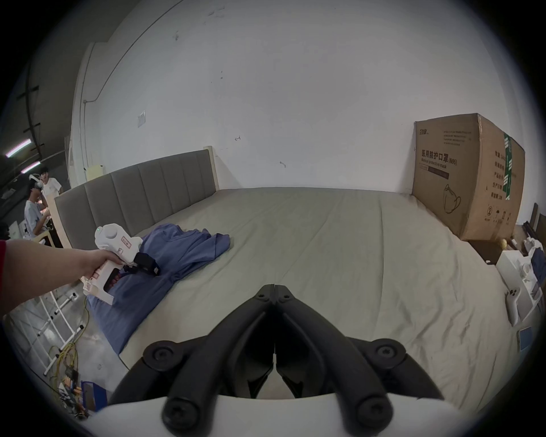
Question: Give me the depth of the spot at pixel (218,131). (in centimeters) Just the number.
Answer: 112.7

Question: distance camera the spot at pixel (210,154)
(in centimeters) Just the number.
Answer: 119.8

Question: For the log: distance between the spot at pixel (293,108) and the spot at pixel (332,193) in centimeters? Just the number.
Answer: 61.8

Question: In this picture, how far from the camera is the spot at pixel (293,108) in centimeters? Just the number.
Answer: 90.1

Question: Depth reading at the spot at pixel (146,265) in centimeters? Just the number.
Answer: 33.9

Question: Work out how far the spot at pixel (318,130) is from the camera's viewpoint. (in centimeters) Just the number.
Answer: 91.7

